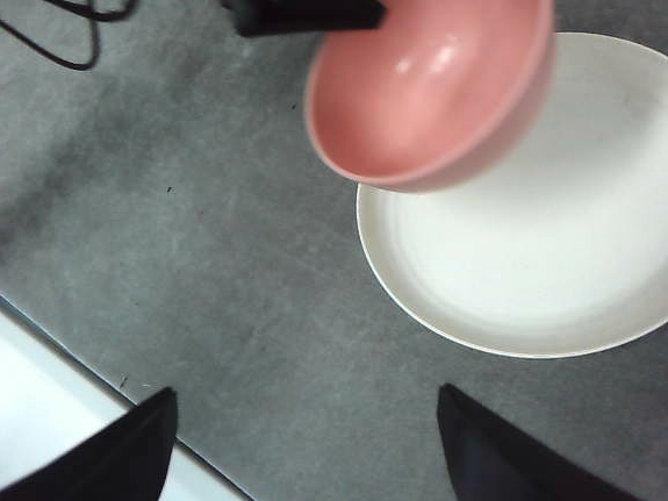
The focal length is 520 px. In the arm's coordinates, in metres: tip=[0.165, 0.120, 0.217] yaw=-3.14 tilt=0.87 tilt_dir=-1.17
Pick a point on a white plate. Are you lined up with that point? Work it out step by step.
White plate: at (529, 245)
Spot straight below the gripper: (451, 462)
Error right in the picture ≈ 0.057 m
Error up in the picture ≈ 0.118 m
Picture right, in the arm's axes = (cos(yaw), sin(yaw)) = (cos(-3.14), sin(-3.14)) = (-1.000, -0.002)
Picture up, in the arm's axes = (-sin(yaw), cos(yaw)) = (0.002, -1.000)
Move = error right × picture right + error up × picture up = 0.057 × (-1.000, -0.002) + 0.118 × (0.002, -1.000) = (-0.057, -0.118) m
Target = tip + move = (0.165, 0.120) + (-0.057, -0.118) = (0.108, 0.002) m
Distance to move = √((-0.057)² + (-0.118)²) = 0.131 m
Lined up (within 0.02 m)? 0.131 ≥ 0.02, so no
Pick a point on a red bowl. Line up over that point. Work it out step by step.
Red bowl: at (425, 94)
Spot straight below the gripper: (451, 462)
Error right in the picture ≈ 0.016 m (measured in the arm's xy plane; from this camera angle, the point appears left of the landing spot)
Error up in the picture ≈ 0.187 m
Picture right, in the arm's axes = (cos(yaw), sin(yaw)) = (cos(-3.14), sin(-3.14)) = (-1.000, -0.002)
Picture up, in the arm's axes = (-sin(yaw), cos(yaw)) = (0.002, -1.000)
Move = error right × picture right + error up × picture up = 0.016 × (-1.000, -0.002) + 0.187 × (0.002, -1.000) = (-0.016, -0.187) m
Target = tip + move = (0.165, 0.120) + (-0.016, -0.187) = (0.149, -0.067) m
Distance to move = √((-0.016)² + (-0.187)²) = 0.188 m
Lined up to begin with (within 0.02 m)? 0.188 ≥ 0.02, so no
